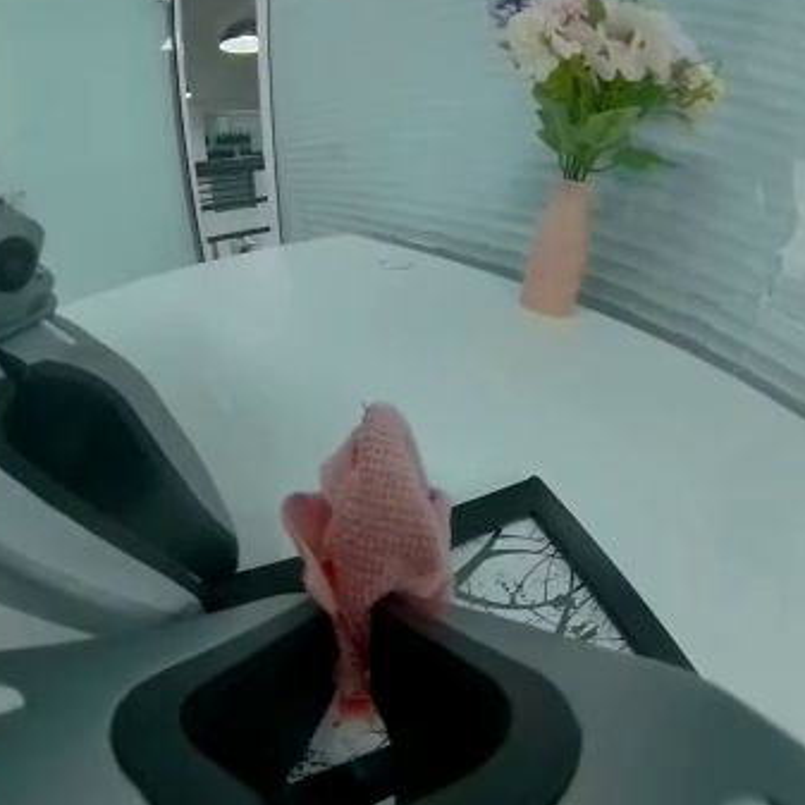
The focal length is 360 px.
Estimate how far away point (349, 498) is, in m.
0.106
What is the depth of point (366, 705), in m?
0.099
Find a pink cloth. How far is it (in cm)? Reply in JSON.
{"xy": [376, 536], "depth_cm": 10.0}
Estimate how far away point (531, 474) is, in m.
0.173
